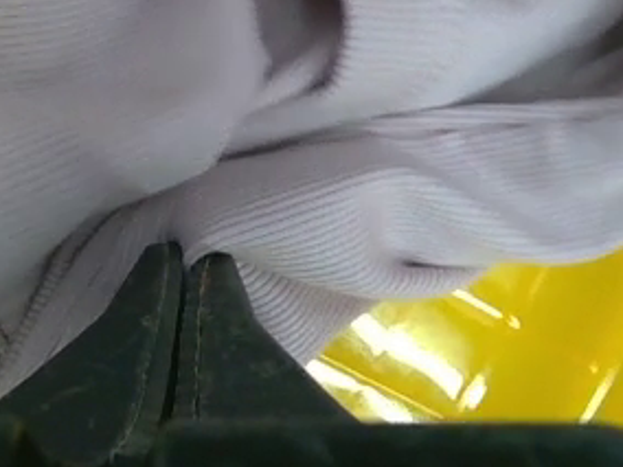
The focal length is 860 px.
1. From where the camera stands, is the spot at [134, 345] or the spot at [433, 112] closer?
The spot at [134, 345]
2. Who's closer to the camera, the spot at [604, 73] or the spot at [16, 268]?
The spot at [16, 268]
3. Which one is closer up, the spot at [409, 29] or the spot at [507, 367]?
The spot at [409, 29]
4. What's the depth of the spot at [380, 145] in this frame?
About 15.7 centimeters
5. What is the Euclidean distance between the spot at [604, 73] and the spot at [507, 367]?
About 7.7 centimeters
